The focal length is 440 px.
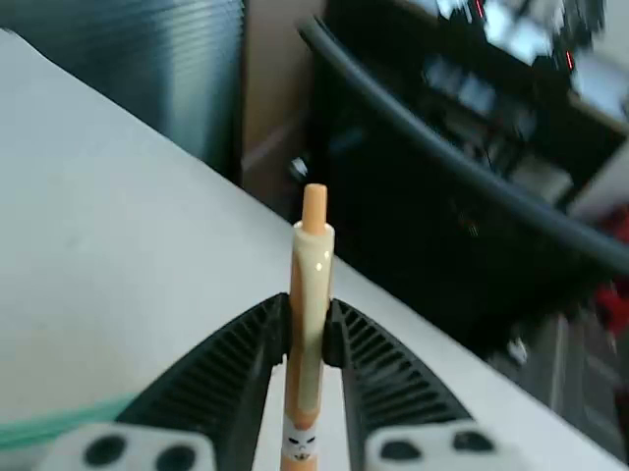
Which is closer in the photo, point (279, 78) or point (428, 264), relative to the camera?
point (428, 264)

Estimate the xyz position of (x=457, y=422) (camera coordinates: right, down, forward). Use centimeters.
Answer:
(2.4, 3.4, 8.1)

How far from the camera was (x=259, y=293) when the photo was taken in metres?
0.51

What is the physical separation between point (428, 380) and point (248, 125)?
4.188ft

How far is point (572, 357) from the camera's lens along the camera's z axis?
5.373 feet

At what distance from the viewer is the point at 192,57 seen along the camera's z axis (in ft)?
3.62

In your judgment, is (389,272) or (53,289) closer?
(53,289)

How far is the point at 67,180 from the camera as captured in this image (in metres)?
0.52

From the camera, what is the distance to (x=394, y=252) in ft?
2.35

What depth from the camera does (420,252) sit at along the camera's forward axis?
690 millimetres

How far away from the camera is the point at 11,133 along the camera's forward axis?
0.54 meters

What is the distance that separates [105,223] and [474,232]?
17.79 inches

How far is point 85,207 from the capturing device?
0.50m

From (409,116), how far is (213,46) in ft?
2.74

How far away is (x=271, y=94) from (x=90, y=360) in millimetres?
1101

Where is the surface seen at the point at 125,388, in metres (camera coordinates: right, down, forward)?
(-0.178, 0.136, 0.396)

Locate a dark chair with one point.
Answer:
[462,187]

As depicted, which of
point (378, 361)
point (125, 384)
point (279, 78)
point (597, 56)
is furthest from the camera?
point (597, 56)
